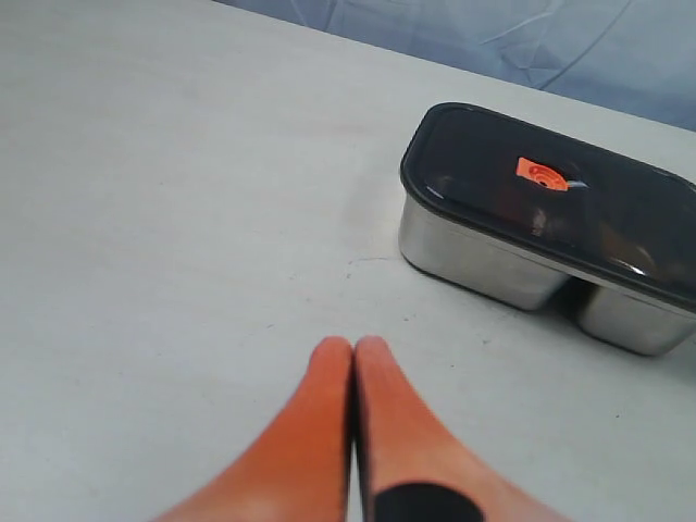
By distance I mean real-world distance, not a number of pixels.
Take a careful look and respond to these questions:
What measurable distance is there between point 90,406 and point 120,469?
0.035 meters

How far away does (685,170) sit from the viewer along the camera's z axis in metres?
0.566

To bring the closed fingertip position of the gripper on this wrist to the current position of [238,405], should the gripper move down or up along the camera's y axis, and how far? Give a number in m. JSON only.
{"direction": "down", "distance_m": 0.051}

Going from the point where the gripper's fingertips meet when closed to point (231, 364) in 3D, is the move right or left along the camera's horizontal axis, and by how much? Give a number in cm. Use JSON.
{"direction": "left", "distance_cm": 6.2}

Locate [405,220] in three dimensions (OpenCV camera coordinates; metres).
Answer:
(0.038, -0.011, 0.347)

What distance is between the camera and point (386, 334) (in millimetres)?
316

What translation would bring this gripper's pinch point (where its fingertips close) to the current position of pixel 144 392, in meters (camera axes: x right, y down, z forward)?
(-0.099, 0.043, 0.141)

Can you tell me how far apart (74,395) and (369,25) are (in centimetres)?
59.8

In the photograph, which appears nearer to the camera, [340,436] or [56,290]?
[340,436]

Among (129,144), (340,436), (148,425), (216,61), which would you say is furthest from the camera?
(216,61)

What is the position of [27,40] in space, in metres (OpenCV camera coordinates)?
(-0.287, -0.177, 0.488)

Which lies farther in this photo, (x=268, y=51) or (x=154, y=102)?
(x=268, y=51)

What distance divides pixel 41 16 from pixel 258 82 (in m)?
0.222

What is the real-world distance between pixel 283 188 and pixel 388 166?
10.1 centimetres

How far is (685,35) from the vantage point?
2.130 feet

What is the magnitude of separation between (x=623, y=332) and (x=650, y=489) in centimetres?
9.3

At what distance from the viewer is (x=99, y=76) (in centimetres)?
46.7

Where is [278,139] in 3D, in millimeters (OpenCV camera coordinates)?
(-57, -82, 450)

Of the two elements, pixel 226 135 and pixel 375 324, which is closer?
pixel 375 324

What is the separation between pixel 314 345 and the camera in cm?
30.0

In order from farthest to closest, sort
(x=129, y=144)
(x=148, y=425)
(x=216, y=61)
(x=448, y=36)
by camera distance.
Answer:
(x=448, y=36)
(x=216, y=61)
(x=129, y=144)
(x=148, y=425)

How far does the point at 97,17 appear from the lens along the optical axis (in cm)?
54.9

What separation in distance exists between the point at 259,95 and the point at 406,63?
0.209 metres

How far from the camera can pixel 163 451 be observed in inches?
9.50

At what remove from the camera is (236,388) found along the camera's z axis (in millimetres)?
271

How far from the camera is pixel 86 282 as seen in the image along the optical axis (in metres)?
0.302

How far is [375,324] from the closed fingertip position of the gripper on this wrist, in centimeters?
20.2
